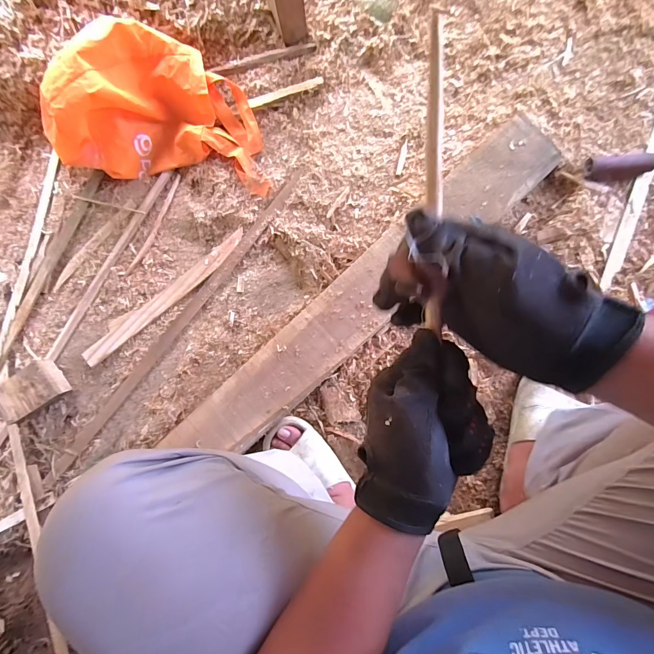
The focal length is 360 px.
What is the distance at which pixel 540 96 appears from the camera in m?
0.711

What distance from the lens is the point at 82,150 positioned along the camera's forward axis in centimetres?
69.2

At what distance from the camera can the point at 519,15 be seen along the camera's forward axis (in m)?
0.733

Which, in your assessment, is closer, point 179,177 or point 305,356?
point 305,356

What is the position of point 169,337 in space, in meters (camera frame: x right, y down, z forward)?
(-0.333, 0.024, 0.733)

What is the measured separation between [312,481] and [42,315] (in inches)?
27.18

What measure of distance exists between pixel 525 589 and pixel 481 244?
10.97 inches

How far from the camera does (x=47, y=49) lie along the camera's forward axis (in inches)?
26.94

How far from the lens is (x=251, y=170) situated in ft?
2.499

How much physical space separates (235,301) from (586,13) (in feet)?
2.804

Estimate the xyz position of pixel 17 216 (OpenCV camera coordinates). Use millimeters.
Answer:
(-676, -239, 754)

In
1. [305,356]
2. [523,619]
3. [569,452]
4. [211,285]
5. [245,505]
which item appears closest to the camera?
[523,619]

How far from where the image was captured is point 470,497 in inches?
25.53

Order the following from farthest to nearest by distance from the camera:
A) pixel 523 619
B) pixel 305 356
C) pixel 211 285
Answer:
pixel 211 285
pixel 305 356
pixel 523 619

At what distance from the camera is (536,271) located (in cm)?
22.5

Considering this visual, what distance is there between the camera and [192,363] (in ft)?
2.353

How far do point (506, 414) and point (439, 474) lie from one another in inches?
19.58

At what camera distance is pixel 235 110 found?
755 mm

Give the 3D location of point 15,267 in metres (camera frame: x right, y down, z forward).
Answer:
(-0.691, -0.130, 0.759)

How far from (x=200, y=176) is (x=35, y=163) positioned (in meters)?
0.357

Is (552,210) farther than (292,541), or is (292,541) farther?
(552,210)

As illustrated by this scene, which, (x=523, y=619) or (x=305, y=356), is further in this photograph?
(x=305, y=356)

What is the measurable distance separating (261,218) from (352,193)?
0.194 meters
